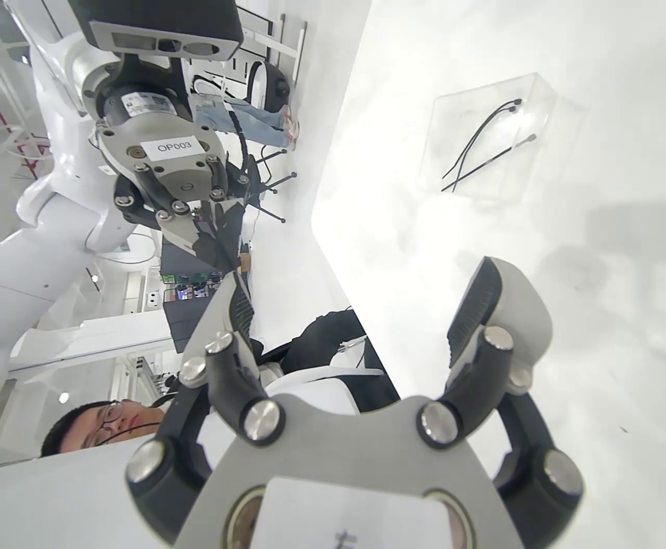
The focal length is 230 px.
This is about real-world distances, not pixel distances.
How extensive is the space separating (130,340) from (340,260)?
6.146m

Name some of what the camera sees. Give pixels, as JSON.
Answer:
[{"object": "clear box", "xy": [536, 111]}]

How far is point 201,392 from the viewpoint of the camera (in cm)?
7.4

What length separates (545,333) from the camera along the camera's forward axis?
0.074m

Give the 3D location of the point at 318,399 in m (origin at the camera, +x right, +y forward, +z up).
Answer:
(-0.059, 0.392, -0.242)

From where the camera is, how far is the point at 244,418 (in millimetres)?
61

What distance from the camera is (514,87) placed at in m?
0.209

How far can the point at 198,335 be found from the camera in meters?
0.085

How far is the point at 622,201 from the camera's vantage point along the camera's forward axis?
0.527ft

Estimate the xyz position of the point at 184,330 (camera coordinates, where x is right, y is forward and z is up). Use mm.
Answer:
(-3201, 4393, -1398)

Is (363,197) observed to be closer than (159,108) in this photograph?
No

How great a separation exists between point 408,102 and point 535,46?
0.141 meters

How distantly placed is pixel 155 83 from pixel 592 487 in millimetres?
461

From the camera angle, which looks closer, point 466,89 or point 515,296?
point 515,296

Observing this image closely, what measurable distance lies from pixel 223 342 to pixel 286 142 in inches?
109.22

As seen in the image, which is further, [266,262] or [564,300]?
[266,262]

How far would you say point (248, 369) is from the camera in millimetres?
77

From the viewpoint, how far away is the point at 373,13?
355mm
